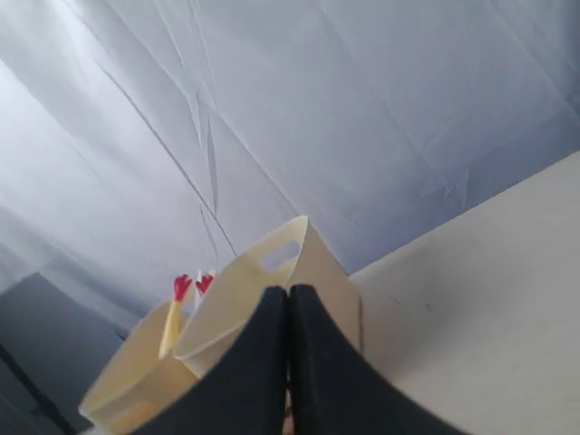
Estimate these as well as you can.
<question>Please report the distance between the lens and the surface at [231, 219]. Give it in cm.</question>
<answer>That's 89 centimeters.</answer>
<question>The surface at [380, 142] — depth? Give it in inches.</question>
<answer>Around 30 inches.</answer>
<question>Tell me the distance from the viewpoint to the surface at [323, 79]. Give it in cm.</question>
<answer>That's 74 centimeters.</answer>
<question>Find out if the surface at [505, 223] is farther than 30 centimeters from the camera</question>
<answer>Yes.</answer>
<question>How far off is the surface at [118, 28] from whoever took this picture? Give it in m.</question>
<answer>0.79 meters or so.</answer>
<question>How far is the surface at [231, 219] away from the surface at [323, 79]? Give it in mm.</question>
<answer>approx 328 millimeters</answer>
